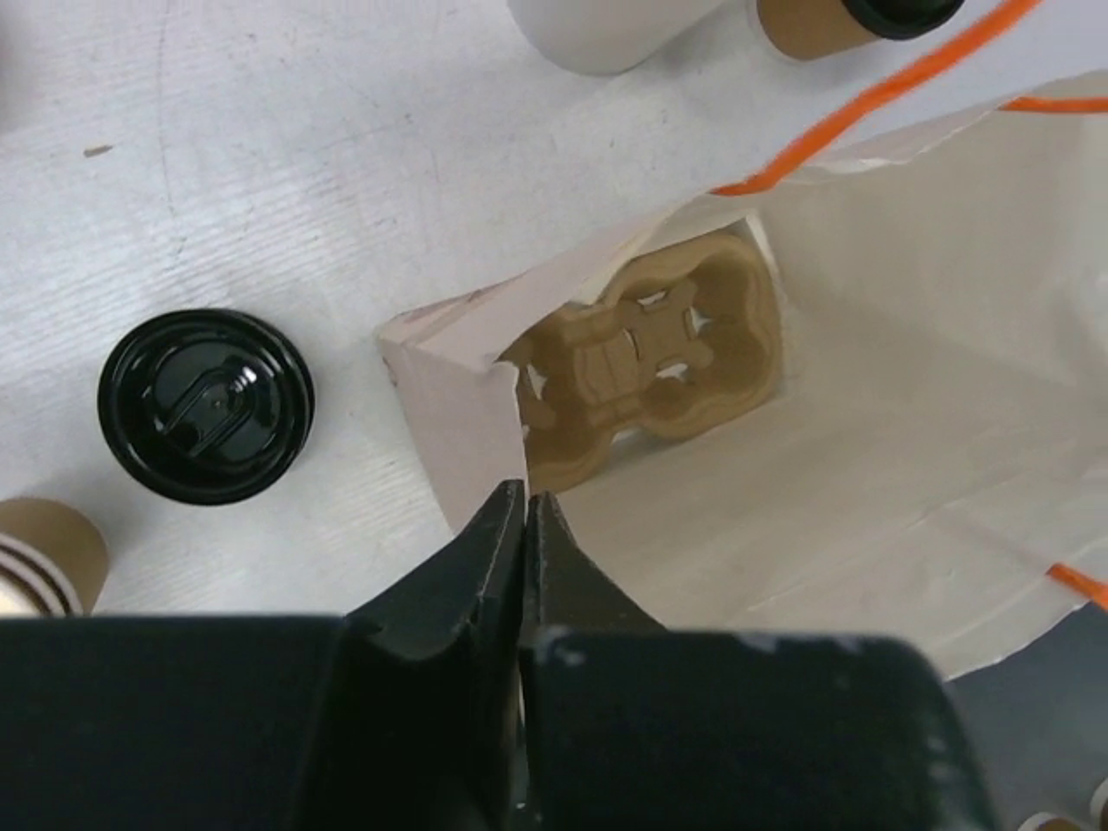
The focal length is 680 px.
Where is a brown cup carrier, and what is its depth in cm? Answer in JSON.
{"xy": [676, 354], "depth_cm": 39.5}
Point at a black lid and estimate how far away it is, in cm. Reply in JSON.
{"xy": [205, 405], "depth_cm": 31.8}
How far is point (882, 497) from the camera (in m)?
0.292
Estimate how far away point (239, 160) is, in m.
0.334
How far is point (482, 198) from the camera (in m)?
0.374
